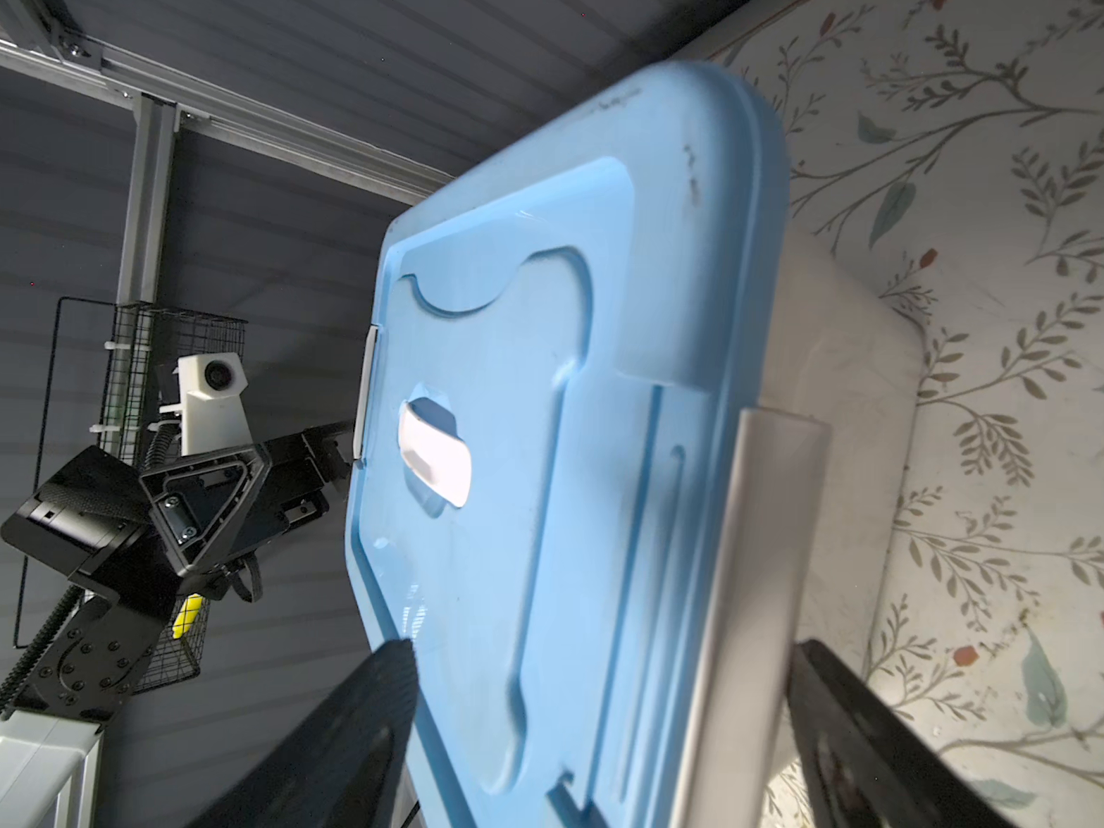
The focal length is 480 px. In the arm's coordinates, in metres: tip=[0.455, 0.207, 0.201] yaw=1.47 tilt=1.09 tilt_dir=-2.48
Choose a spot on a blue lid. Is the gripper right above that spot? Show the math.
Blue lid: at (573, 294)
Where the gripper would land: (622, 660)
Offset right in the picture ~ -0.016 m
Offset up in the picture ~ 0.083 m
Picture right, in the arm's axes = (cos(yaw), sin(yaw)) = (cos(1.47), sin(1.47)) = (0.101, 0.995)
Picture up, in the arm's axes = (-sin(yaw), cos(yaw)) = (-0.995, 0.101)
Move = offset right * picture right + offset up * picture up = -0.016 * (0.101, 0.995) + 0.083 * (-0.995, 0.101) = (-0.084, -0.008) m
Goal = tip + move = (0.455, 0.207) + (-0.084, -0.008) = (0.371, 0.199) m
Distance to move = sqrt((-0.084)**2 + (-0.008)**2) = 0.084 m
Lined up (within 0.02 m)? 0.084 >= 0.02, so no
